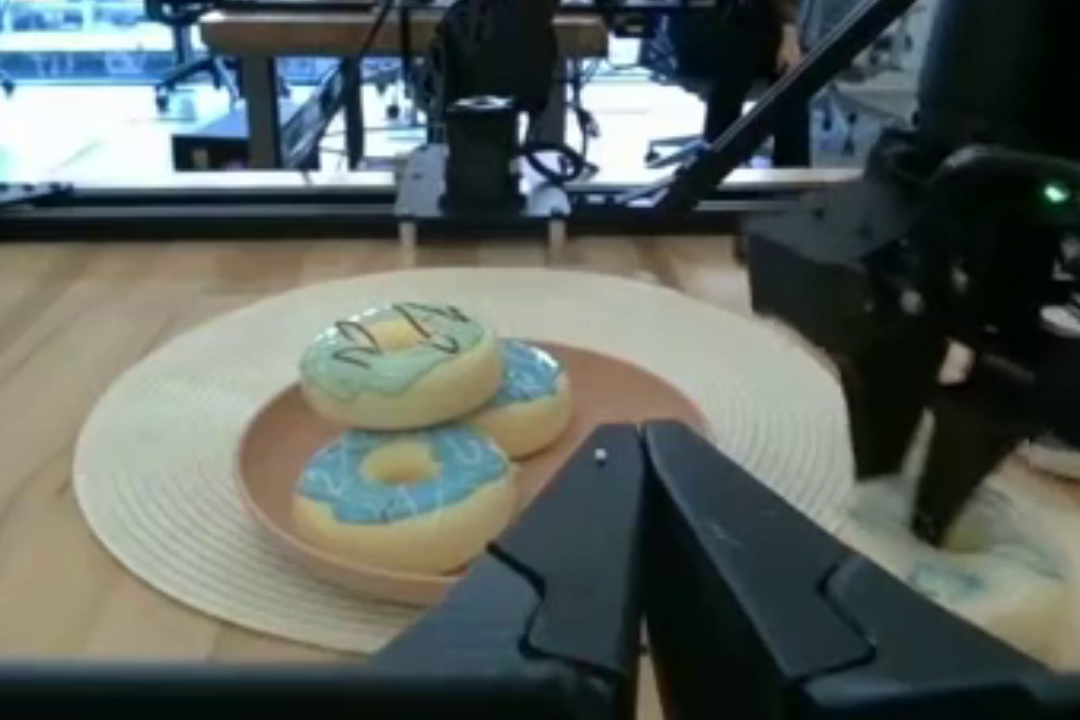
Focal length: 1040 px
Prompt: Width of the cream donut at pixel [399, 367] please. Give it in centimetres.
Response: approximately 8.0 centimetres

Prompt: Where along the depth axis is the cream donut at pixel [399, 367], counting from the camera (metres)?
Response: approximately 0.402 metres

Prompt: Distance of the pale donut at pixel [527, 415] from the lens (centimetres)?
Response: approximately 43.9 centimetres

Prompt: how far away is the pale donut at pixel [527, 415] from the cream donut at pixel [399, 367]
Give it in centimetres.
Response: approximately 6.6 centimetres

